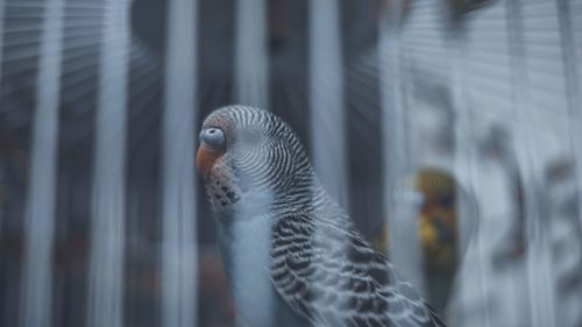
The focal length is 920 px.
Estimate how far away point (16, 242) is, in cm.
52.9
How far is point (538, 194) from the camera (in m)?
0.397
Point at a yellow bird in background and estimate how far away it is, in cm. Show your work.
Location: (434, 233)
Opposite edges: (432, 168), (441, 314)
Apparent span = √((441 - 432)² + (314 - 168)²) = 146 px
Actual span ≈ 7.0 cm
Depth = focal length · actual span / apparent span = 920 · 7.0 / 146 = 44.1 cm
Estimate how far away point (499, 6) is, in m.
0.342
